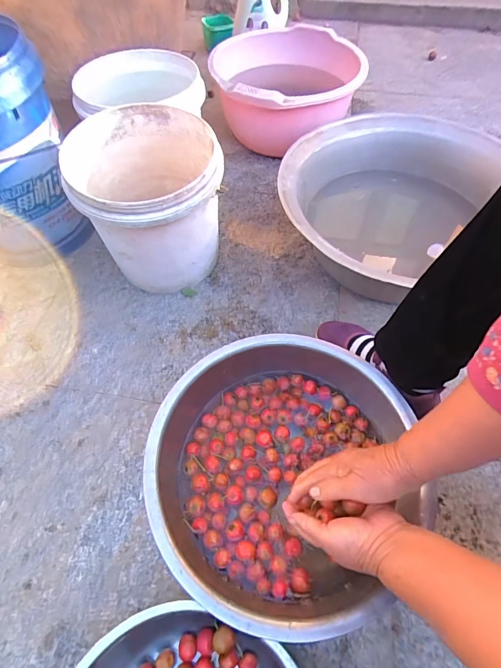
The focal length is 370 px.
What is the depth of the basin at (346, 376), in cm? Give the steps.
Edges: (285, 333), (285, 643)
True size ≈ 45.8 cm
Apparent size = 643 − 333 = 310 px
Distance from the camera = focal length × true size / apparent size = 370 × 45.8 / 310 = 54.7 cm
